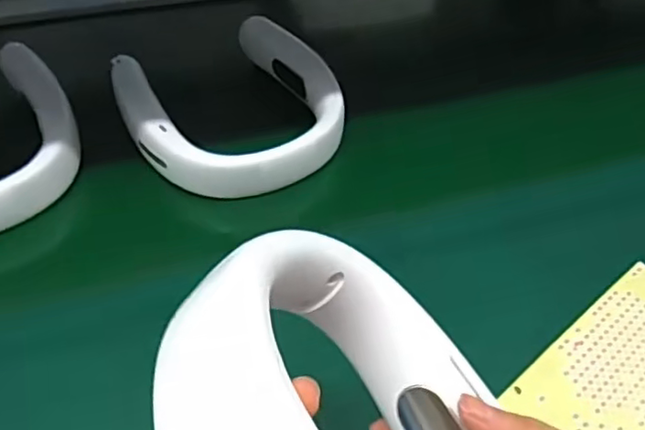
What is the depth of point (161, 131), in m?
0.56
